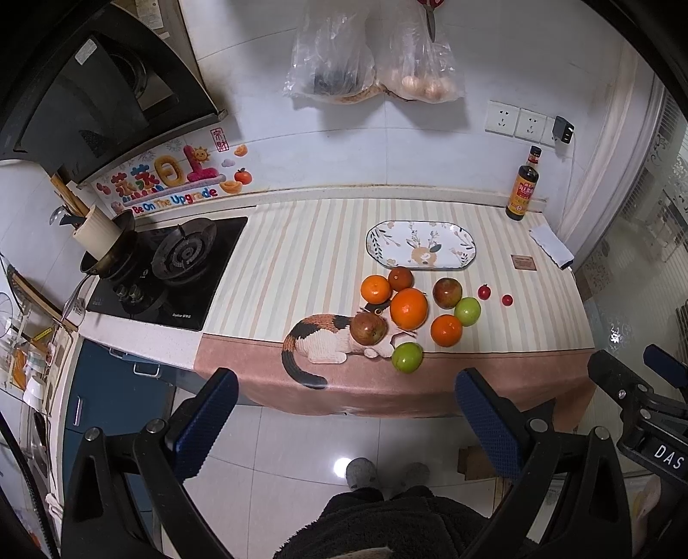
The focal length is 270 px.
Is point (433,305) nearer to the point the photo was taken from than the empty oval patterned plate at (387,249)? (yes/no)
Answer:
Yes
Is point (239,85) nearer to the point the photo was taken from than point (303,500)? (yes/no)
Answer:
Yes
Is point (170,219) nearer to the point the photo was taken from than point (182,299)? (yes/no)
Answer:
No
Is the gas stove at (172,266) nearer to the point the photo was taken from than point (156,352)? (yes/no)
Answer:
No
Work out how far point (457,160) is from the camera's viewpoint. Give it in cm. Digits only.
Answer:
61.9
